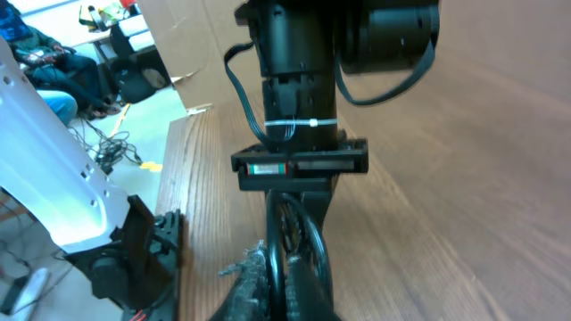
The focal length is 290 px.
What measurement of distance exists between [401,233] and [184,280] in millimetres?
320

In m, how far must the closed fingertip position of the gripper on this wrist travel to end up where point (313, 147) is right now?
0.123

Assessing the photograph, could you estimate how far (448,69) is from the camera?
72.4 centimetres

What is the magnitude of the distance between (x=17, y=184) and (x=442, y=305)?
439 mm

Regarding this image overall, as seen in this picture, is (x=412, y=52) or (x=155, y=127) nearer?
(x=412, y=52)

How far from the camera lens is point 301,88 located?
200mm

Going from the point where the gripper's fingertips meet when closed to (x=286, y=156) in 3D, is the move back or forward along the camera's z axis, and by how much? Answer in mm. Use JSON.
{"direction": "forward", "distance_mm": 113}

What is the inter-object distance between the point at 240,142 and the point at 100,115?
3.318m

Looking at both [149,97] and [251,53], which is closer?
[251,53]

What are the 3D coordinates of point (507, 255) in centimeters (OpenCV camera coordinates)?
(27.3, 11.7, 34.9)

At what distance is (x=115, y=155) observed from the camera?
2.461 meters

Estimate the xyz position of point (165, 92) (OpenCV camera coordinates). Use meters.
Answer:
(-1.403, -0.796, 3.439)

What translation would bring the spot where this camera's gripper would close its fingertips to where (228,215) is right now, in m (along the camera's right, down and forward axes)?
(-0.094, 0.063, 0.409)

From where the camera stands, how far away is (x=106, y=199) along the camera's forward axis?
0.285 meters

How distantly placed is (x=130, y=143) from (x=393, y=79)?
8.310 ft

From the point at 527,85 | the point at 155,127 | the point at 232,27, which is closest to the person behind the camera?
the point at 527,85

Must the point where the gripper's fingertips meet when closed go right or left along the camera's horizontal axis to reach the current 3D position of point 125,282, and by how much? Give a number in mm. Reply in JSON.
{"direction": "left", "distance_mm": 176}

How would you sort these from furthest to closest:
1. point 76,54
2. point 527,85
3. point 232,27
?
point 76,54, point 232,27, point 527,85

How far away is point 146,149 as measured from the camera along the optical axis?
248.6 cm

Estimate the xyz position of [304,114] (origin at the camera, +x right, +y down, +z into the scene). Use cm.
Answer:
(1.5, -3.1, 20.3)

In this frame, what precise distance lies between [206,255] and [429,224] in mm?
332

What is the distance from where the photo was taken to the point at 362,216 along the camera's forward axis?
1.443 ft

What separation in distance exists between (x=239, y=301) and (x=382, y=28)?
0.192 metres

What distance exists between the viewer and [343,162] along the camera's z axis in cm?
20.0

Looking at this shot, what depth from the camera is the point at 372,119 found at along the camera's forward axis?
628 mm

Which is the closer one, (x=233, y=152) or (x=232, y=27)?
(x=233, y=152)

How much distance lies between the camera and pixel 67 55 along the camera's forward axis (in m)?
3.122
